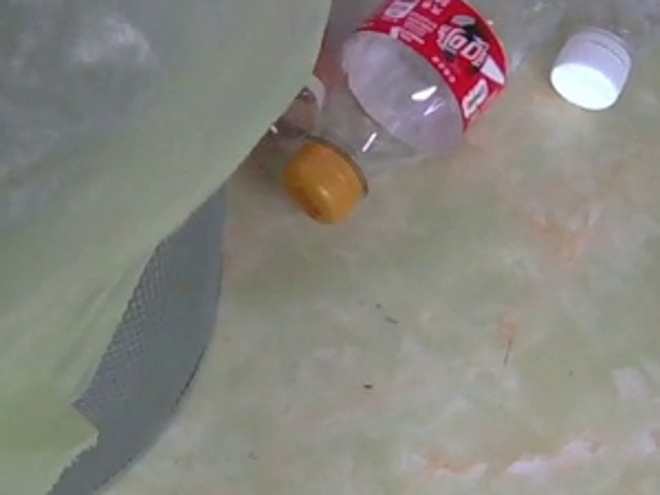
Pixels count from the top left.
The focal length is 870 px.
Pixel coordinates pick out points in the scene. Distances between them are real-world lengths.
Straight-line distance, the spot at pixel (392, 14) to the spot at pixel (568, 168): 110 mm.
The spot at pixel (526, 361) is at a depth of 354 mm.
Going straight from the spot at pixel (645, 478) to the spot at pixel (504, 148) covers 156 mm.
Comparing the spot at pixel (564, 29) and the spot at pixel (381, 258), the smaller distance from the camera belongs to the spot at pixel (381, 258).
